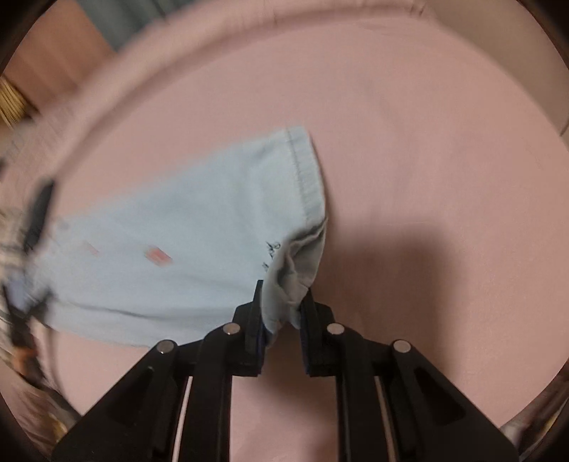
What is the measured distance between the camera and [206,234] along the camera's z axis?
14.7 centimetres

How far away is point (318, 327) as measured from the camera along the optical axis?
0.080 meters

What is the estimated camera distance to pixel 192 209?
0.154m

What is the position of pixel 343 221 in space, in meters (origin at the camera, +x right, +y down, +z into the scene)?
(0.037, -0.006, 0.132)

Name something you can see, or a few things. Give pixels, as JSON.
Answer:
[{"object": "pant leg", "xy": [185, 242]}]

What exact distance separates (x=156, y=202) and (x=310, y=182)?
0.408 feet

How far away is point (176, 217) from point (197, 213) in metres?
0.018

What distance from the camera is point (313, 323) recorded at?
3.22 inches

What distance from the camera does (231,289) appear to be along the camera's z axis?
5.17 inches

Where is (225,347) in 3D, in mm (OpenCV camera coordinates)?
(-20, 40, 67)

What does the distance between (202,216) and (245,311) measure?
0.088m

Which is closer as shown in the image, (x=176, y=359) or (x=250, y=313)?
(x=176, y=359)

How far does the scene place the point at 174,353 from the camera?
61 mm

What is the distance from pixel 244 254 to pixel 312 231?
4.6 centimetres

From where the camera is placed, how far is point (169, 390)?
0.047 meters

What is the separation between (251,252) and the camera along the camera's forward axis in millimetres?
139
